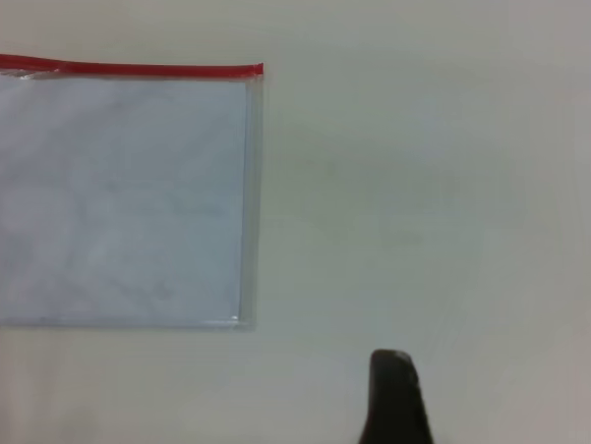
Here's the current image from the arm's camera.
Find the distance between the spot at pixel (220, 324) and the camera. -> ~48 centimetres
Find the depth of the bag near (112, 193). -> ~51 centimetres
Which sits further from the lens, the spot at pixel (569, 8) or the spot at pixel (98, 257)? -> the spot at pixel (569, 8)
